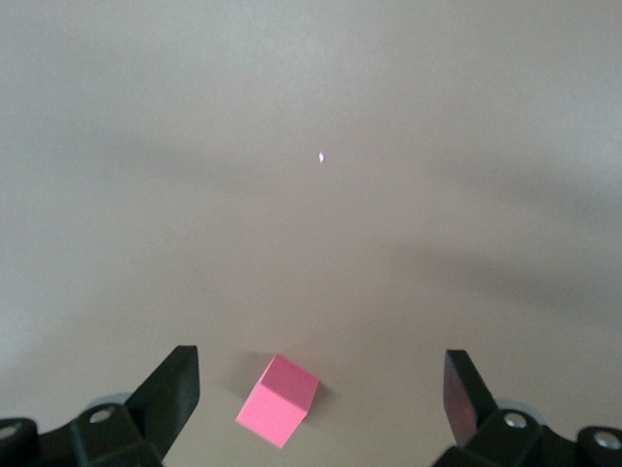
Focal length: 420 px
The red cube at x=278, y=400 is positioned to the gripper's left.
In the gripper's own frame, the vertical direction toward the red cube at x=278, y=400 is down.
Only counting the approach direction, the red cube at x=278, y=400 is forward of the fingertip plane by 27 cm.
